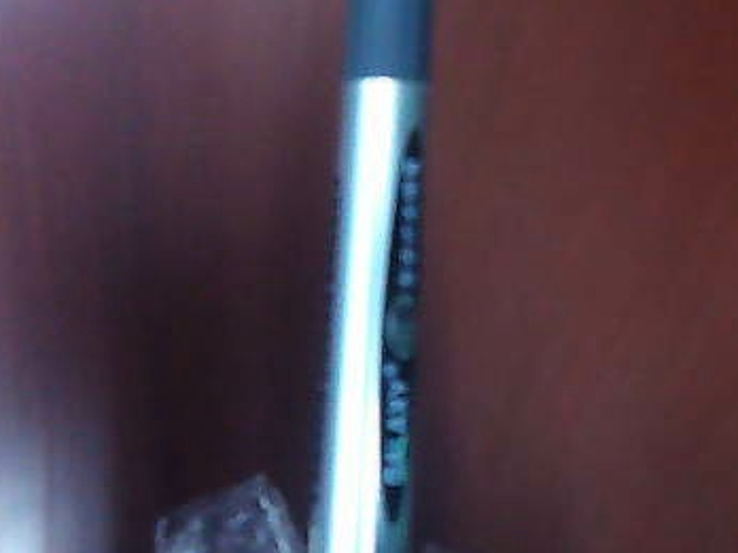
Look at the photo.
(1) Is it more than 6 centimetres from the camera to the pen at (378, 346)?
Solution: Yep.
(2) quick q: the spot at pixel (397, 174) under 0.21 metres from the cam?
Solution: Yep.
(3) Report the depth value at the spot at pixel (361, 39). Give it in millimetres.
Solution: Maybe 101 millimetres.
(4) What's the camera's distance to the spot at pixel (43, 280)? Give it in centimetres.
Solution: 14.7 centimetres or so.
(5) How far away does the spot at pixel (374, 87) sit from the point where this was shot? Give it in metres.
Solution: Looks like 0.099 metres.
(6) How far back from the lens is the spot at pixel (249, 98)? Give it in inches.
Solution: 6.0 inches or so.
